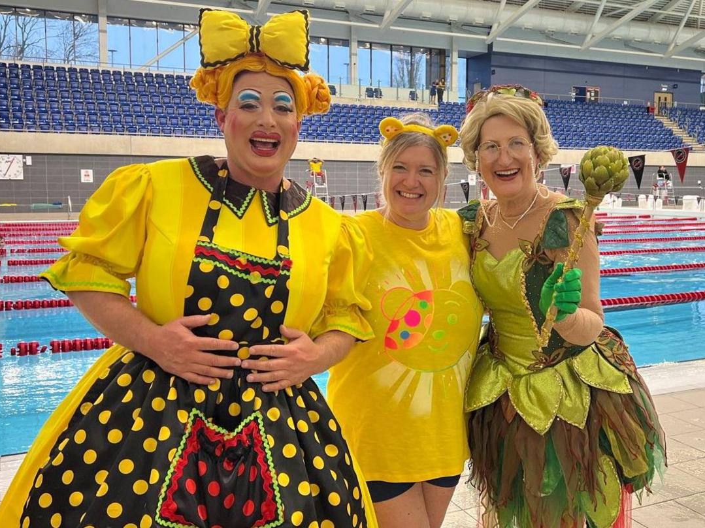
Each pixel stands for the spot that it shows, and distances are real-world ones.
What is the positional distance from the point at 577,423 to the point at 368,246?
29.4 inches

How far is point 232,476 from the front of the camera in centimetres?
125

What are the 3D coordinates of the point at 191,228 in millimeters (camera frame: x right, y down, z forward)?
(-313, -70, 1329)

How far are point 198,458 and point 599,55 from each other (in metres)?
31.0

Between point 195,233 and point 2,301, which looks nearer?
point 195,233

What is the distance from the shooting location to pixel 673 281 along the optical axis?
968 centimetres

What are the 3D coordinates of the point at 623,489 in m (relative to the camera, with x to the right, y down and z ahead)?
(0.78, 0.65, 1.94)

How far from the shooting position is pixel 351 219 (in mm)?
1653

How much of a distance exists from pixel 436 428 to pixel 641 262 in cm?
1066

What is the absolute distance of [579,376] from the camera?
1.87 meters

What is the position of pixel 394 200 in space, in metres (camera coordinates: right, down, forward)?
(0.12, -0.18, 1.90)

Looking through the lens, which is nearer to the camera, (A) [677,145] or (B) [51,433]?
(B) [51,433]

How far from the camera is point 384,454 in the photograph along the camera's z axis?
1.87m

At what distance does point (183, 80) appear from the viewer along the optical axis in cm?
2287

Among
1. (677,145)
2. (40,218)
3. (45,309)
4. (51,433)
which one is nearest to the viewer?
(51,433)

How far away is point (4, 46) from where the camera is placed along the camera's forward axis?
2094 cm

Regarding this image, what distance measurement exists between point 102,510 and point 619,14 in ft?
96.1

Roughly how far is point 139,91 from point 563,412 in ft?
72.3

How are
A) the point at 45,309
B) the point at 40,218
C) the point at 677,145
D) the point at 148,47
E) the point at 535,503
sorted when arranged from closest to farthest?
the point at 535,503, the point at 45,309, the point at 40,218, the point at 148,47, the point at 677,145

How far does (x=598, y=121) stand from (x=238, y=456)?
2942 cm

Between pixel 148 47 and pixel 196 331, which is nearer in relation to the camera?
pixel 196 331

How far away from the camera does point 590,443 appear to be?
72.8 inches

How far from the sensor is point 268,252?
1.35 metres
